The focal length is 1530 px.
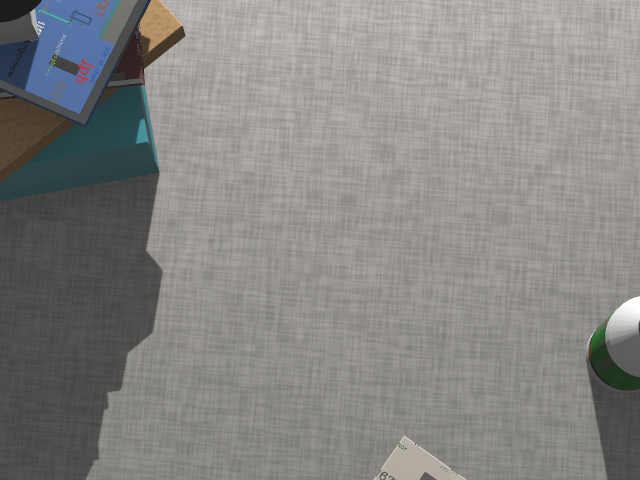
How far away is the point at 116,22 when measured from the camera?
1.17 metres

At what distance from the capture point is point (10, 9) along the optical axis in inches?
43.07

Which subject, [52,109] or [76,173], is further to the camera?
[76,173]

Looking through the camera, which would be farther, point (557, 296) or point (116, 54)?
point (557, 296)

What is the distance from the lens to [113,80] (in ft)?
3.90

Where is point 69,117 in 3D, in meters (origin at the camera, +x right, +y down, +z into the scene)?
(-0.193, -0.094, 1.181)

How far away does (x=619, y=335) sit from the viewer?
3.812 feet

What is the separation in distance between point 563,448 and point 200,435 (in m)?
0.30

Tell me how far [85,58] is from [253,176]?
8.28 inches

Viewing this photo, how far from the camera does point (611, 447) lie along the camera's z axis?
1.26 metres

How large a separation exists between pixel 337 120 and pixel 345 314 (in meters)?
0.17

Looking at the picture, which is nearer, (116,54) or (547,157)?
(116,54)

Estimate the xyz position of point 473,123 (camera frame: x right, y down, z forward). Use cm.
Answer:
(13.2, -10.0, 132.0)

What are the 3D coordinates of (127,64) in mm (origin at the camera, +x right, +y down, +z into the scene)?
(-150, -137, 1193)

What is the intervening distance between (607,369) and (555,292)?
0.10m

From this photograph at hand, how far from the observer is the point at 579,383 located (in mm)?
1270

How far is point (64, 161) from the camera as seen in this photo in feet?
4.03

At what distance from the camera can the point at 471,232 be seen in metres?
1.30

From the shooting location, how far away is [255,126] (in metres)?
1.32

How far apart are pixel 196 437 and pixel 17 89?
0.32 metres

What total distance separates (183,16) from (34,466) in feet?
1.34
